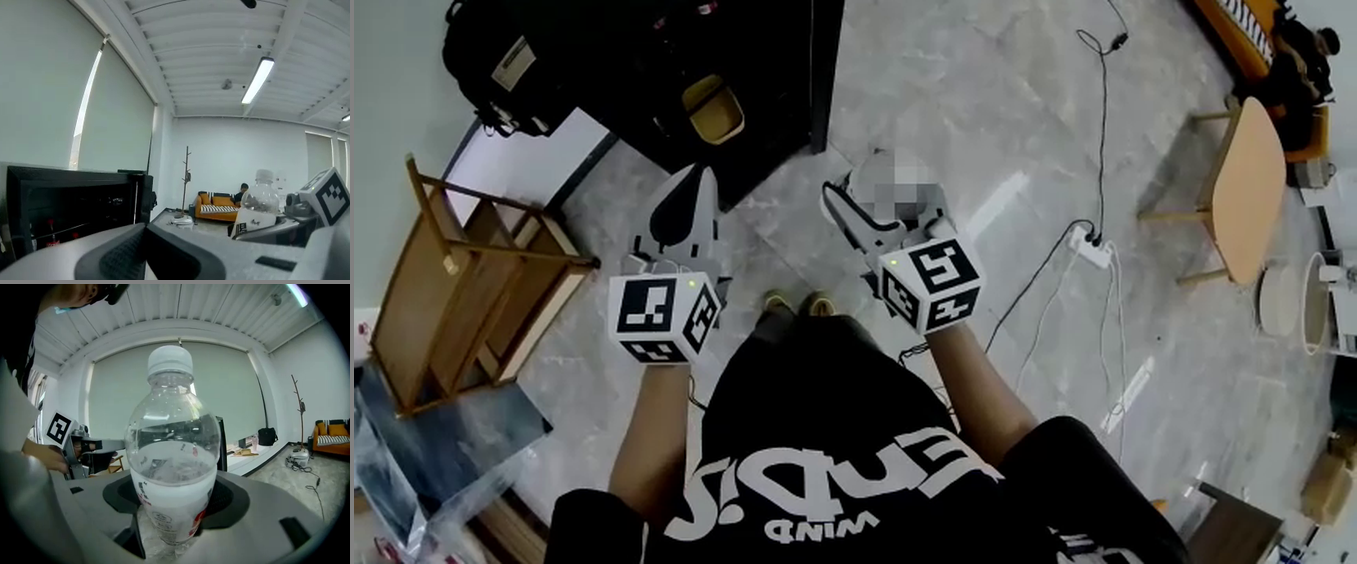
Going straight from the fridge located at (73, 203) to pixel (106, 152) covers 0.89 meters.
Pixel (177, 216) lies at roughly 2.09 meters from the camera.
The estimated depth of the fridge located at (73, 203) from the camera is 0.40 meters.
